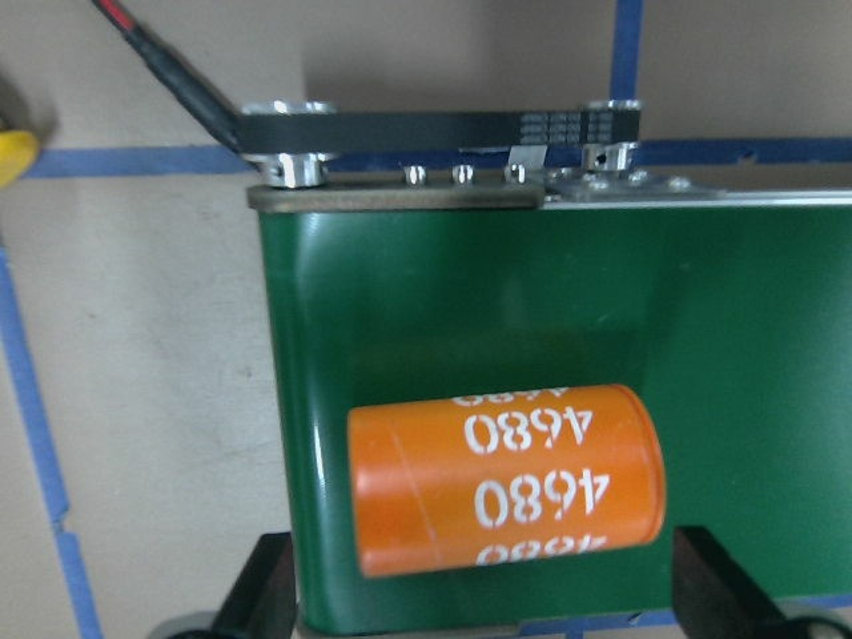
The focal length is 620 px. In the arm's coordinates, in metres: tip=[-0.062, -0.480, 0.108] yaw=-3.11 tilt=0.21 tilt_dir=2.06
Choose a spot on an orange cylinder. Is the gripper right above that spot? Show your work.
Orange cylinder: at (477, 479)
Where the gripper would land: (477, 543)
Gap right in the image ≈ 0.001 m
Gap up in the image ≈ 0.017 m
Image right, in the arm's axes = (cos(yaw), sin(yaw)) = (cos(-3.11), sin(-3.11)) = (-1.000, -0.032)
Image up, in the arm's axes = (-sin(yaw), cos(yaw)) = (0.032, -1.000)
Move = gap right × image right + gap up × image up = 0.001 × (-1.000, -0.032) + 0.017 × (0.032, -1.000) = (0.000, -0.017) m
New position = tip + move = (-0.062, -0.480) + (0.000, -0.017) = (-0.062, -0.497) m
Length of the move = √(0.000² + (-0.017)²) = 0.017 m
Lined up (within 0.02 m)? 0.017 < 0.02, so yes
